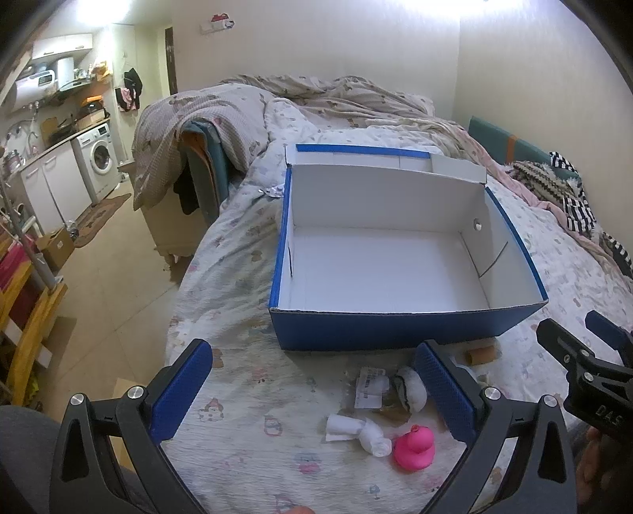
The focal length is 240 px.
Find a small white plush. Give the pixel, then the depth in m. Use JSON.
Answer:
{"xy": [412, 390], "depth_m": 0.211}

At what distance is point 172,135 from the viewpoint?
1.582 feet

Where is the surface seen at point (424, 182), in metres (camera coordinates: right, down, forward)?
(0.171, -0.136, 0.334)

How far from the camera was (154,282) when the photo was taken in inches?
39.90

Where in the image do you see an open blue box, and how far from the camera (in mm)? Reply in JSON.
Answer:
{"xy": [396, 332], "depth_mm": 233}

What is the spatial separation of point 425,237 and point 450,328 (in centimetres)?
22.3

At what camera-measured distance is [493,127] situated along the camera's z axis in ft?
3.297

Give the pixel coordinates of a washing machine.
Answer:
(99, 158)

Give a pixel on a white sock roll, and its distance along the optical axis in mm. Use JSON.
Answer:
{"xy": [374, 437], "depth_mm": 205}

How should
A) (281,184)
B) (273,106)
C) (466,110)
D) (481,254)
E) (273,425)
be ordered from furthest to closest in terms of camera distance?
(466,110) → (273,106) → (281,184) → (481,254) → (273,425)

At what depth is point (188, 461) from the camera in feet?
0.572

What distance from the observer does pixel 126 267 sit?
42.77 inches

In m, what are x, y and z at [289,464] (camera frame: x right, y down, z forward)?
(-0.025, 0.197, 0.187)

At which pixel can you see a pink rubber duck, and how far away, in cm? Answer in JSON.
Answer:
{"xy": [415, 449], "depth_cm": 17.5}

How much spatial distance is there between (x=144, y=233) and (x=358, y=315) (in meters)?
1.610

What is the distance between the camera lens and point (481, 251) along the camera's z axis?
1.157ft

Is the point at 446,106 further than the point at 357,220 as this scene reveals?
Yes

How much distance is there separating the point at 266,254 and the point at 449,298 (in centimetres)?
31.3

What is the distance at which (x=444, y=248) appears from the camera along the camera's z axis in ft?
1.284

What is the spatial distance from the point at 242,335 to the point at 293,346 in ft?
0.250

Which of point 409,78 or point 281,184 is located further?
point 409,78

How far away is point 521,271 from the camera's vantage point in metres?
0.249

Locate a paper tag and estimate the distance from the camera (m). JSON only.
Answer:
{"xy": [368, 388], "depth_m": 0.252}
